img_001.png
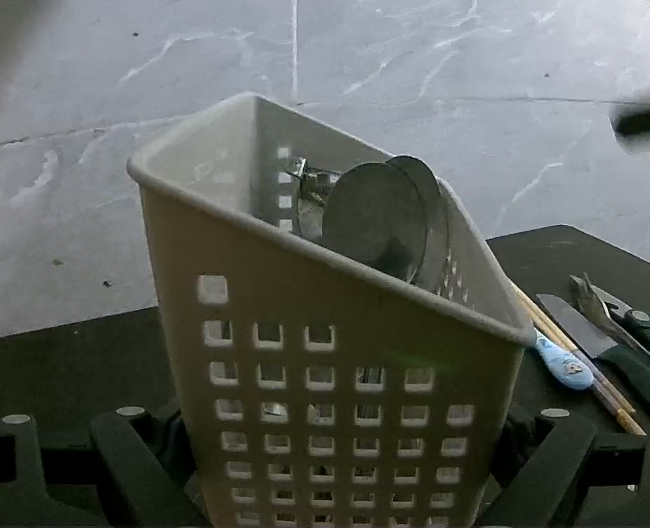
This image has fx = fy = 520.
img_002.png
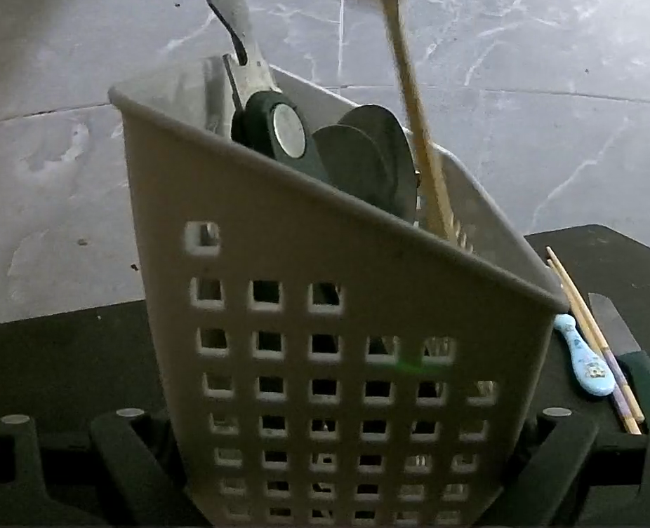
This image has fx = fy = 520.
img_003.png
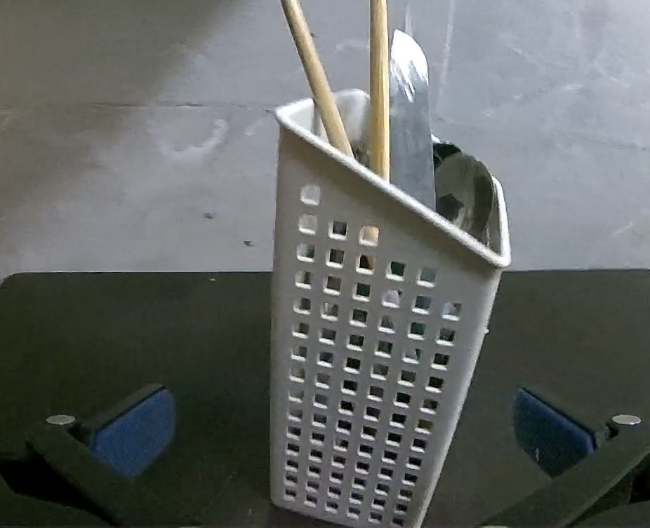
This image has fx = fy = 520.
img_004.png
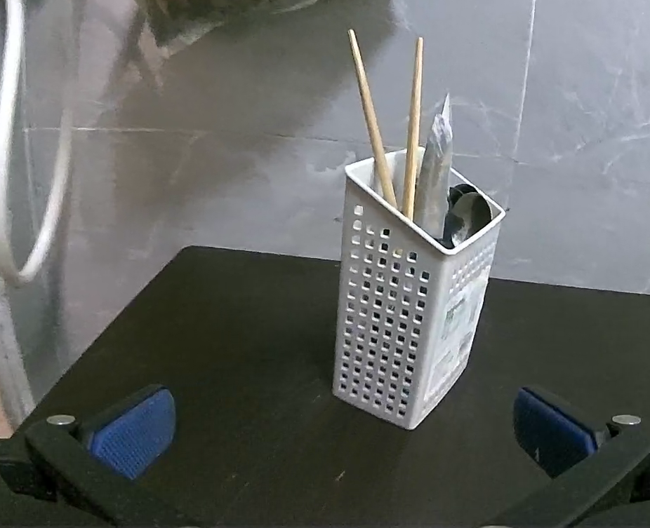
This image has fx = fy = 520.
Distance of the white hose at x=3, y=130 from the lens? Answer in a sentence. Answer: The white hose at x=3, y=130 appears at a camera distance of 422 millimeters.
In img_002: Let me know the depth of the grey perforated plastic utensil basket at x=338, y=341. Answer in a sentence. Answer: The distance from the camera to the grey perforated plastic utensil basket at x=338, y=341 is 90 millimeters.
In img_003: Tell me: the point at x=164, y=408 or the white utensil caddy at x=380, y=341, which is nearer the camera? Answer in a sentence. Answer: Between the point at x=164, y=408 and the white utensil caddy at x=380, y=341, the one closer to the camera is the point at x=164, y=408.
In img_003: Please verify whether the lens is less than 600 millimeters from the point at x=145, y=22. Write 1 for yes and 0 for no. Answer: 1
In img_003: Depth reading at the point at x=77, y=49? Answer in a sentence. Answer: The estimated depth of the point at x=77, y=49 from the camera is 357 millimeters.
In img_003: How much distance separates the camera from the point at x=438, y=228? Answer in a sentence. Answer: Measured from the camera, the point at x=438, y=228 is 154 millimeters away.
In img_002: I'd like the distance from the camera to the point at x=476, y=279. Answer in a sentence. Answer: By my estimate, the point at x=476, y=279 is 83 millimeters from the camera.
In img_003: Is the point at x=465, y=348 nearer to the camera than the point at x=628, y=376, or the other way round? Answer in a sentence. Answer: Checking the point at x=628, y=376 against the point at x=465, y=348, the one with less depth is the point at x=465, y=348.
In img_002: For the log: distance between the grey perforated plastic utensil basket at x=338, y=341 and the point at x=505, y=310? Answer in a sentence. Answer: The actual distance between the grey perforated plastic utensil basket at x=338, y=341 and the point at x=505, y=310 is close to 29 millimeters.
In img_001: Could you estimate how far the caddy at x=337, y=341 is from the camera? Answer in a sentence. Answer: Measured from the camera, the caddy at x=337, y=341 is 95 millimeters away.
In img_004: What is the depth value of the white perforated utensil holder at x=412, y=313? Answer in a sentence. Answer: The depth at the white perforated utensil holder at x=412, y=313 is 324 millimeters.
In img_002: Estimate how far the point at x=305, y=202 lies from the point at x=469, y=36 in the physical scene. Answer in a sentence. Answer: The point at x=469, y=36 and the point at x=305, y=202 are 371 millimeters apart.
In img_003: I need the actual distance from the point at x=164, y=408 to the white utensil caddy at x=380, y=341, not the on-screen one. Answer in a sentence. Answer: Measured point to point, the point at x=164, y=408 and the white utensil caddy at x=380, y=341 are 81 millimeters apart.
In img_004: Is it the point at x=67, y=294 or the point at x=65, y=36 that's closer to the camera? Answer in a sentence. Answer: Of the point at x=67, y=294 and the point at x=65, y=36, the lower depth value goes to the point at x=65, y=36.
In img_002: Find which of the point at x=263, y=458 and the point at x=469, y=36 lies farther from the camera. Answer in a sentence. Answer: Given the point at x=263, y=458 and the point at x=469, y=36, the farther one from the lens is the point at x=469, y=36.
